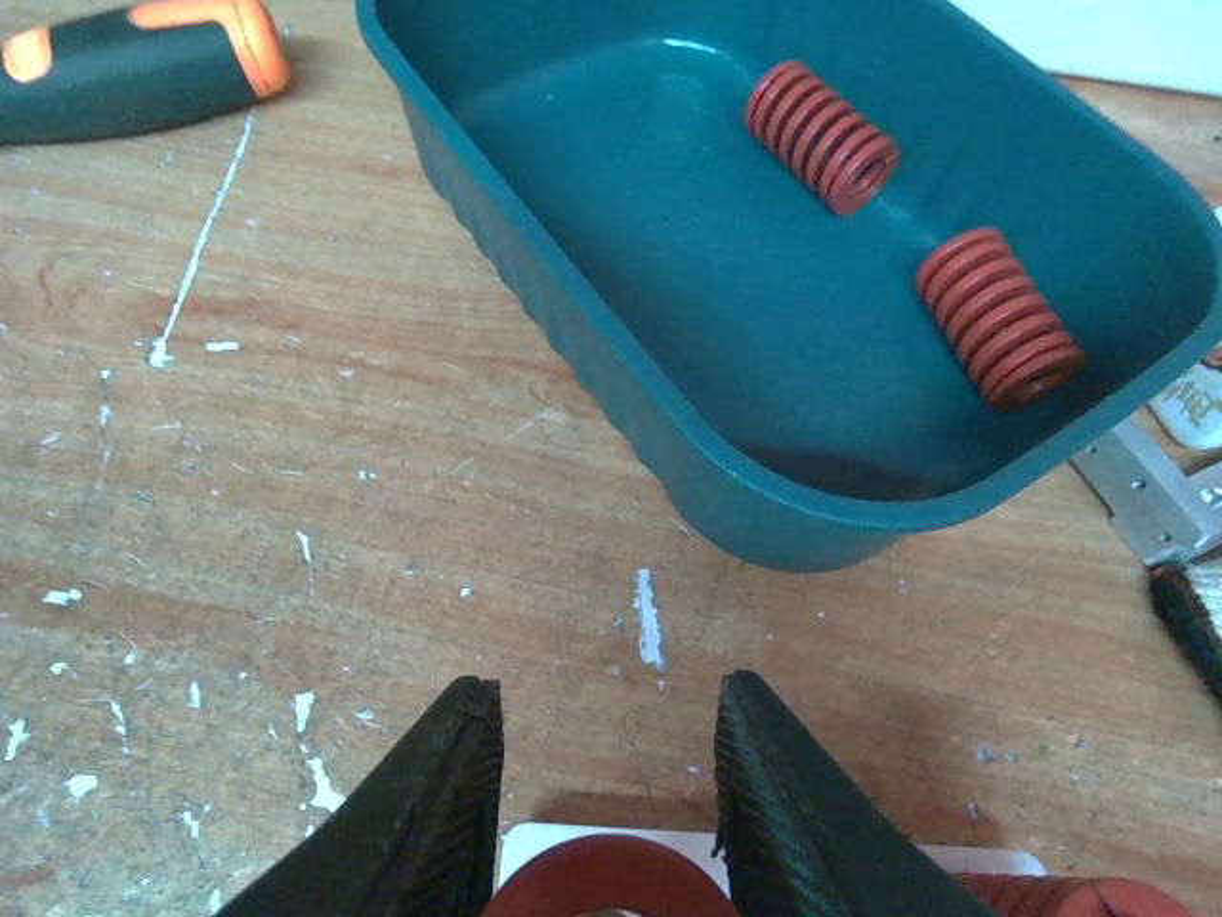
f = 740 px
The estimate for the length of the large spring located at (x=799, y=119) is 5.9 cm.
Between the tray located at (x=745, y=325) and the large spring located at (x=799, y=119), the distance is 8.1 cm.
